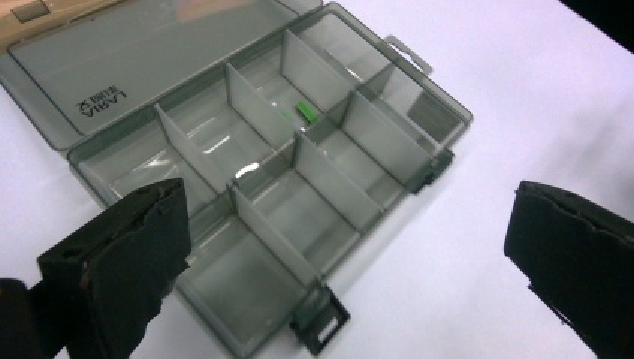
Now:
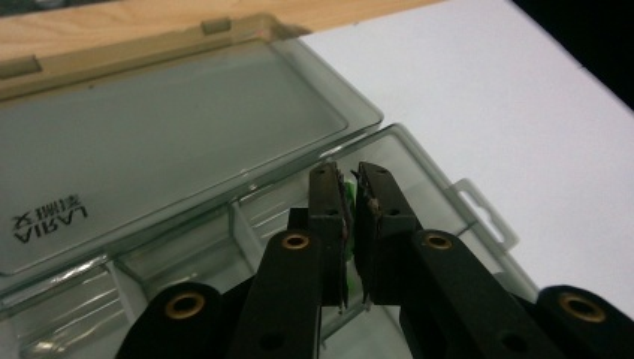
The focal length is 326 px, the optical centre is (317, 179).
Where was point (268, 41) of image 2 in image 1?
out of view
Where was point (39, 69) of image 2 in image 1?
[48, 11]
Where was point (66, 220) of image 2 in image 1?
[113, 100]
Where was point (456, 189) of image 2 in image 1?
[385, 43]
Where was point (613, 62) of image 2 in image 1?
out of view
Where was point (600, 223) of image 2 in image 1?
[506, 67]
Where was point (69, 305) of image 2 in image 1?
[130, 157]
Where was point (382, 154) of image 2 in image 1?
[328, 31]
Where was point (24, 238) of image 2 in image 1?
[89, 114]
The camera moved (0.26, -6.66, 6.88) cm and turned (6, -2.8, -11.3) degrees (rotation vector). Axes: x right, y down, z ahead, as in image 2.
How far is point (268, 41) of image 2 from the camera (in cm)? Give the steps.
Same point in image 1: out of view, so can't triangulate
Depth by eye ≈ 23.3 cm
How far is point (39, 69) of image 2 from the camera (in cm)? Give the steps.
Same point in image 1: (48, 11)
Lens distortion: small
With the camera's turn undone = (48, 11) rotated by (-6, 2.8, 11.3) degrees = (118, 14)
Parallax in x = 118 - 39 = 79 px
Pixels from centre = 118 - 317 = -199 px
Depth = (focal length × move right - pixels from centre × move ahead) / parallax = (326 × 0.26 - (-199) × 6.88) / 79 = (84.76 - (-1369.12)) / 79 = 1453.88 / 79 = 18.4 cm
